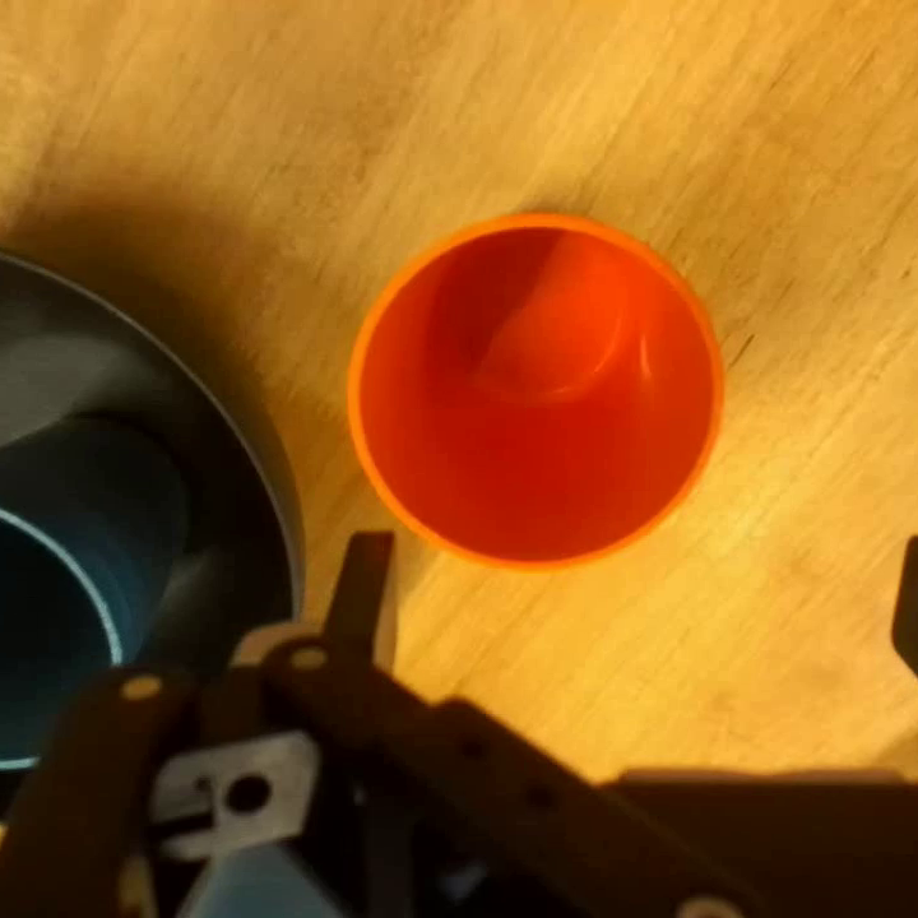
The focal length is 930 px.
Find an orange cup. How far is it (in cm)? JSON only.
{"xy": [536, 355], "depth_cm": 27.4}
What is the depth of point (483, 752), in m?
0.090
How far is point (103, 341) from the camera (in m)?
0.280
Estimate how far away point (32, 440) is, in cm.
26.5
